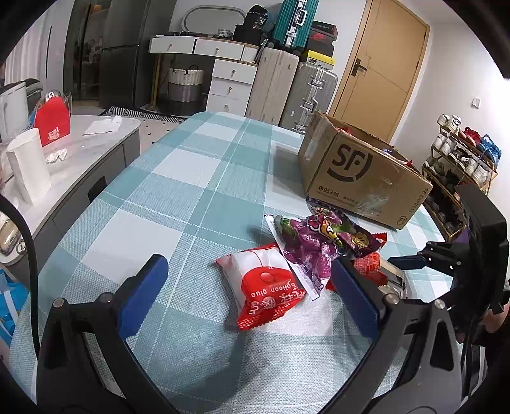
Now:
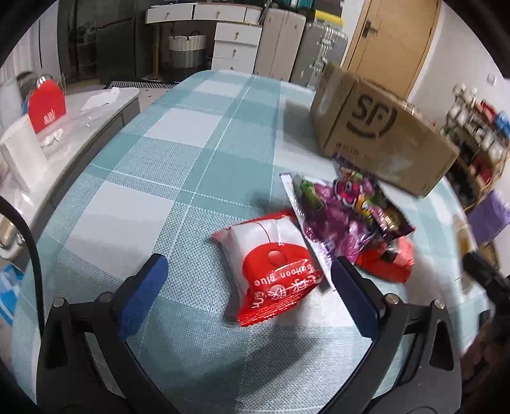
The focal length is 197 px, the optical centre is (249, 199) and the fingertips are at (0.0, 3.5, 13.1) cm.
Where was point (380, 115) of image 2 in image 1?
[357, 161]
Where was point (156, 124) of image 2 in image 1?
[162, 162]
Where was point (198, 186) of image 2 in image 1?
[201, 221]
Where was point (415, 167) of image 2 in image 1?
[390, 203]
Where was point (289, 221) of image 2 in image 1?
[276, 251]
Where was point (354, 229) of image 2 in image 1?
[326, 250]
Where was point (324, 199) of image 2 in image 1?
[298, 230]
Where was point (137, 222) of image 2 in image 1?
[150, 247]
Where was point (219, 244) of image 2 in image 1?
[221, 269]
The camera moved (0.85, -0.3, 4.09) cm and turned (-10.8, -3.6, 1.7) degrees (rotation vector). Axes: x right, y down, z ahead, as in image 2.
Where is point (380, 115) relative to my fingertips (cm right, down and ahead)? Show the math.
Match in image 1: (357, 161)
Lens distortion: too large to triangulate
Depth by eye ≈ 18.5 cm
Right of the camera ≈ 16.0 cm
Down from the camera ≈ -10.3 cm
From the fingertips = (right, down, depth) - fingertips = (16.0, -10.3, 18.5) - (0.0, 3.5, 13.1) = (16.0, -13.8, 5.4) cm
If I closed now, would that point be between the fingertips? no
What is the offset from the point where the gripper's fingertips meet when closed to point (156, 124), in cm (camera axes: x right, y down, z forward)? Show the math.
Match in image 1: (162, 162)
Lens distortion: too large to triangulate
Depth by eye ≈ 24.7 cm
Right of the camera ≈ -13.6 cm
Down from the camera ≈ -10.9 cm
From the fingertips = (right, down, depth) - fingertips = (-13.6, -10.9, 24.7) - (0.0, 3.5, 13.1) = (-13.6, -14.4, 11.6) cm
If I closed now, would that point be between the fingertips? no
